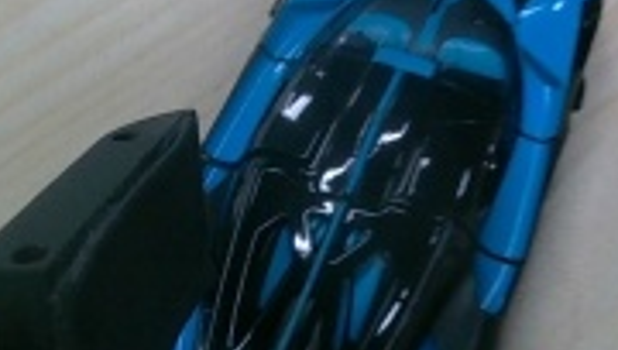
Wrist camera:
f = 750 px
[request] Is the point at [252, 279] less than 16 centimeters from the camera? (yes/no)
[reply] yes
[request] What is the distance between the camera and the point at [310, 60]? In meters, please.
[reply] 0.142 meters
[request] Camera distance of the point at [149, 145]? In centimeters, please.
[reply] 8.5 centimeters
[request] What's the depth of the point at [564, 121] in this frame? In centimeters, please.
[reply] 13.8 centimeters
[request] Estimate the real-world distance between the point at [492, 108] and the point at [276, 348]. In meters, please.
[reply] 0.058 meters
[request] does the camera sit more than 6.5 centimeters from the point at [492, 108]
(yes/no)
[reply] yes
